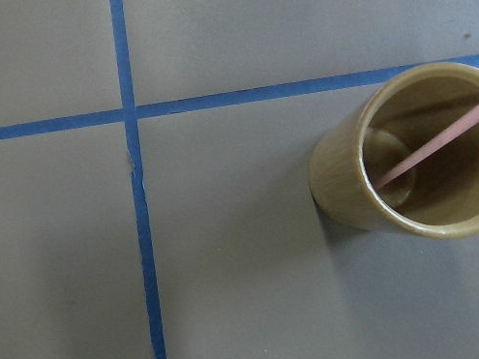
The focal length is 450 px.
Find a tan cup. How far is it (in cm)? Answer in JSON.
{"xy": [457, 194], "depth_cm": 25.9}
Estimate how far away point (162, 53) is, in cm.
35.1
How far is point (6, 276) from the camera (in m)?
0.350
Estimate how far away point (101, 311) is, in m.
0.345
